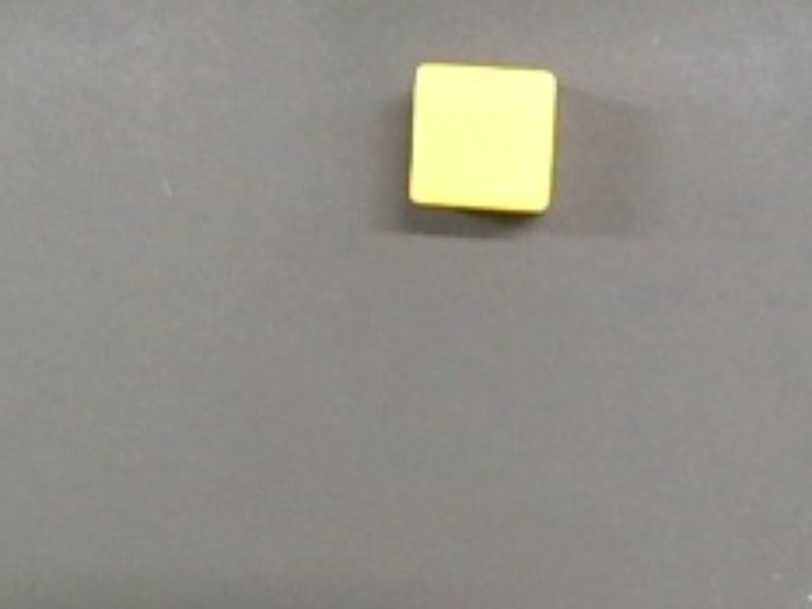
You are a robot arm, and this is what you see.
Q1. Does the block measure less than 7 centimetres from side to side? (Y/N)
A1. Y

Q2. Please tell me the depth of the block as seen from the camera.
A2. 48.7 centimetres

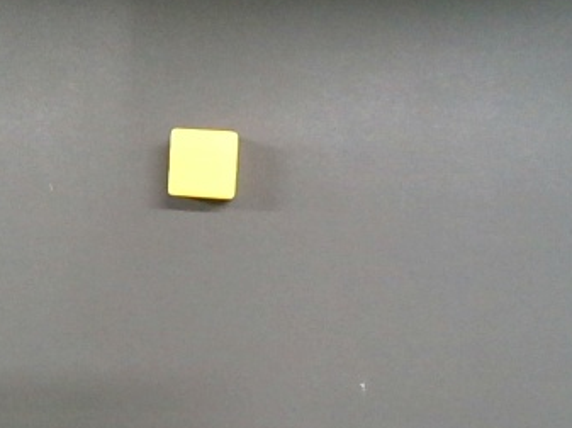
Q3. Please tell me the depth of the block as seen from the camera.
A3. 49.2 centimetres

